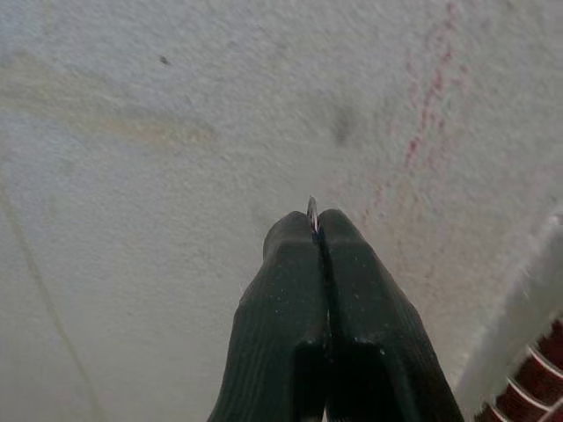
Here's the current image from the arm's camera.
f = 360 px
Is it pixel x=56, y=159 or pixel x=200, y=139 that's closer to the camera? -> That would be pixel x=200, y=139.
Is it pixel x=204, y=175 or pixel x=371, y=305 that's closer to the camera? -> That would be pixel x=371, y=305.
Is it pixel x=90, y=177 or pixel x=539, y=198 that's closer to the camera? -> That would be pixel x=539, y=198.
How far does the camera sit from pixel x=22, y=118? -> The depth is 18.0 cm.
Next, the distance between pixel x=56, y=159 and pixel x=22, y=118. -> Straight line: 2.5 cm.
Work out how far pixel x=371, y=305 is from pixel x=90, y=177. -> Approximately 17.4 cm.
